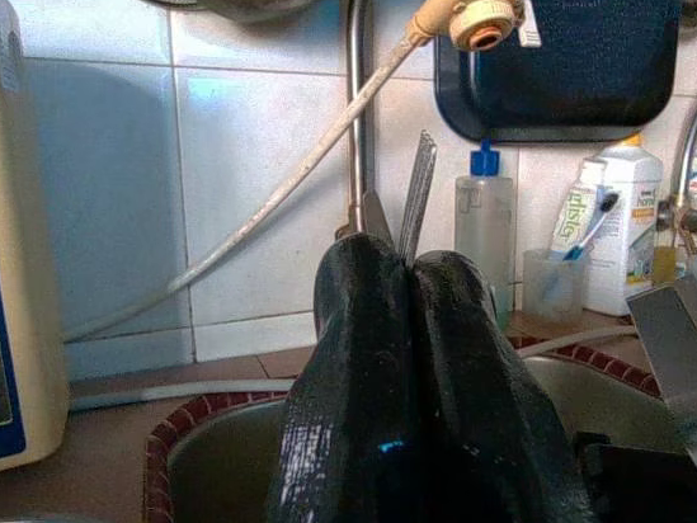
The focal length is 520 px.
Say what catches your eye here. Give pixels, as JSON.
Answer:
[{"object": "metal fork", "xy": [415, 194]}]

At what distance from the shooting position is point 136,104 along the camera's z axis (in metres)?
0.441

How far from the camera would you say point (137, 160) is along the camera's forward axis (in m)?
0.446

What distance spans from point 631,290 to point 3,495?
0.629m

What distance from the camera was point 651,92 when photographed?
0.531 m

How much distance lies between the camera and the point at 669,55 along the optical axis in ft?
1.717

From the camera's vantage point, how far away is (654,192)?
59.3 centimetres

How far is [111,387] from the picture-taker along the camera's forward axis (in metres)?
0.435

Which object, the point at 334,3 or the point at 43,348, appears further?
the point at 334,3

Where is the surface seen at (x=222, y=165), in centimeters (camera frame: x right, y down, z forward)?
(-11.8, -9.0, 47.4)

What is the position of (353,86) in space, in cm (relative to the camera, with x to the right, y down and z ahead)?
(0.5, -16.9, 48.5)

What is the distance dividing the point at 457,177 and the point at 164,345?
34.3 centimetres

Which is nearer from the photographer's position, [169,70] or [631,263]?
[169,70]

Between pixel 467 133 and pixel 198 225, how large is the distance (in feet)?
1.008

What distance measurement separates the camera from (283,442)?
2.38 inches

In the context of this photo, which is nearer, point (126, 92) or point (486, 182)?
point (126, 92)

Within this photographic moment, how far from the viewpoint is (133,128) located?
1.451 ft

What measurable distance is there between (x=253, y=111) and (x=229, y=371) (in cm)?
24.5
